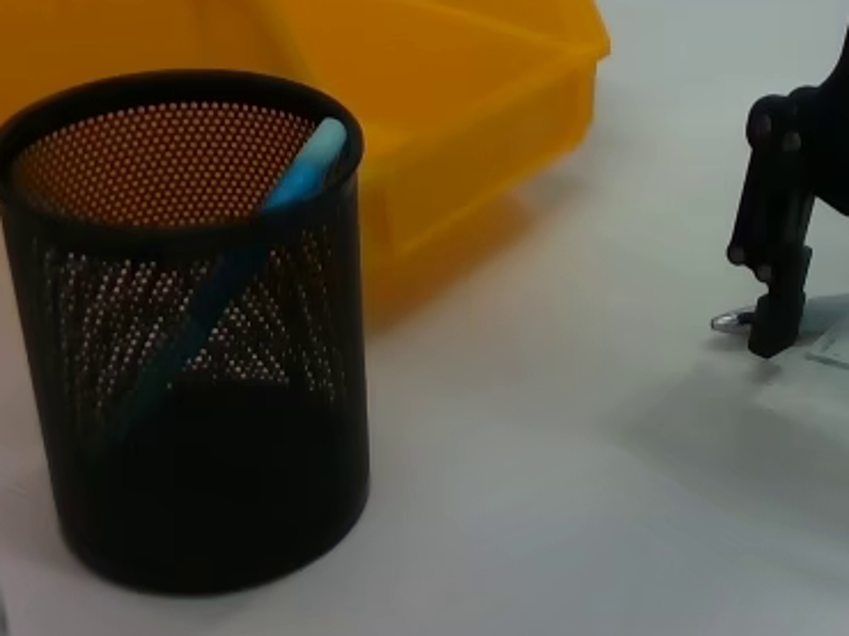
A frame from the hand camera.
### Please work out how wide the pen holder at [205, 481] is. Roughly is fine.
Approx. 8cm.

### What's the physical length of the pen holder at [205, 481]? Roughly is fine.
Approx. 13cm.

